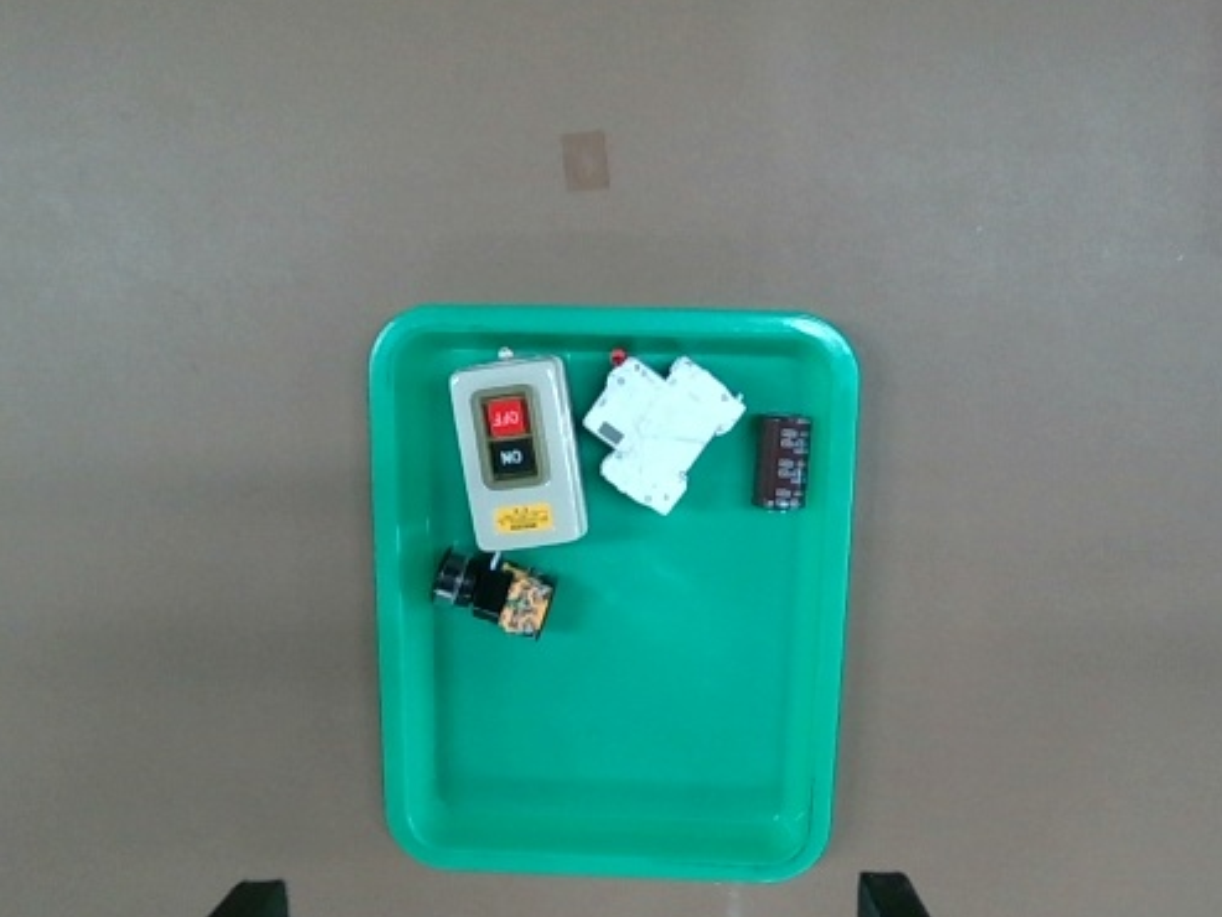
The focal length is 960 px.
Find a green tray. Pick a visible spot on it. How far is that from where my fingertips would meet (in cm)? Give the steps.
Where the fingertips would meet: pixel (579, 894), depth ≈ 16.4 cm
Green tray: pixel (658, 737), depth ≈ 58.5 cm
Forward = object depth - fingertip depth = 58.5 - 16.4 = 42.1 cm
Right of the fingertips ≈ 2.1 cm
Down from the fingertips ≈ 6.3 cm
Distance = sqrt(forward^2 + right^2 + down^2) = sqrt(42.1^2 + 2.1^2 + 6.3^2) = 42.6 cm
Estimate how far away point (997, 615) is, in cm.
56.2
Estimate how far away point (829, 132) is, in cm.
51.0
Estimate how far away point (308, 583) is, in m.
0.574
